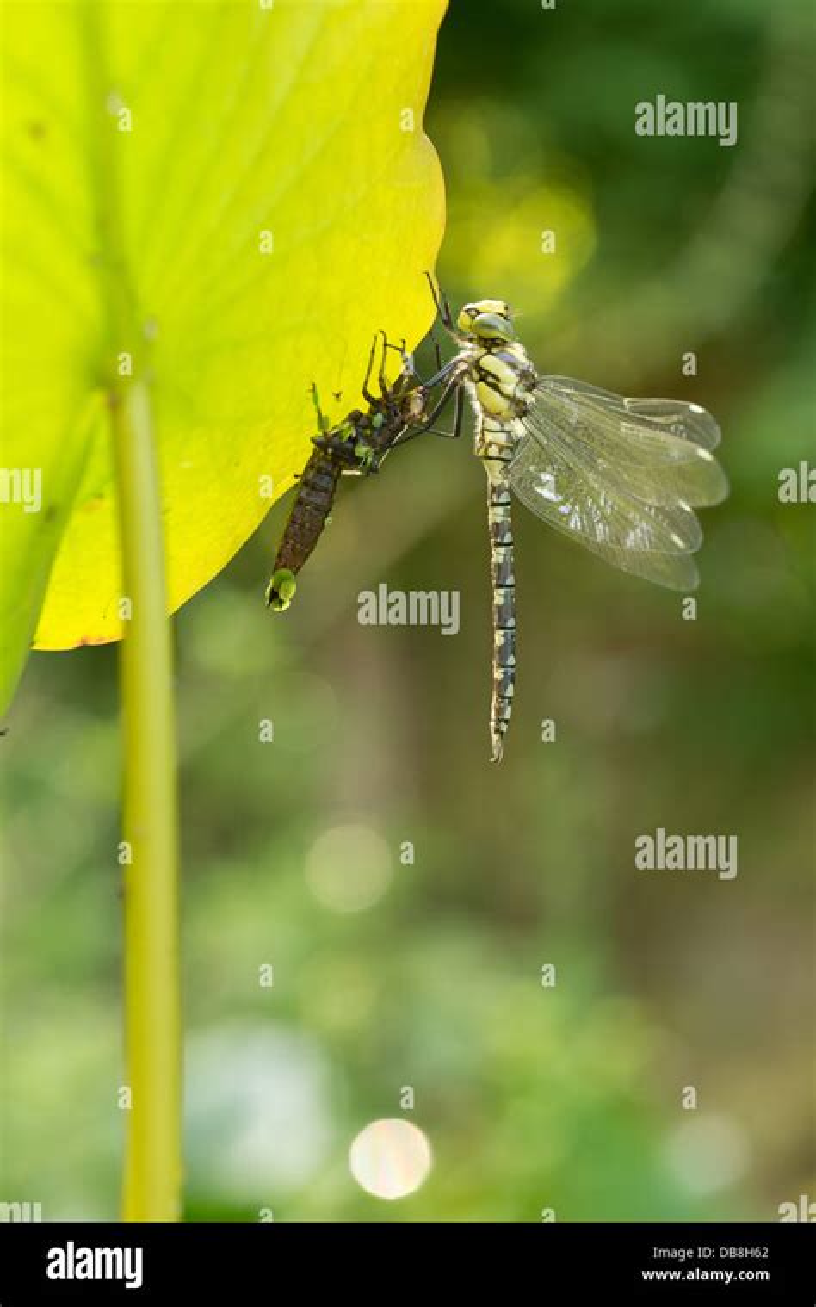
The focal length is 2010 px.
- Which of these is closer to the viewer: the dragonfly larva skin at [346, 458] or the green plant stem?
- the green plant stem
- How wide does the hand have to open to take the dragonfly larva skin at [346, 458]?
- ~0.9cm
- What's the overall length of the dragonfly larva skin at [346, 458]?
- ~4.7cm
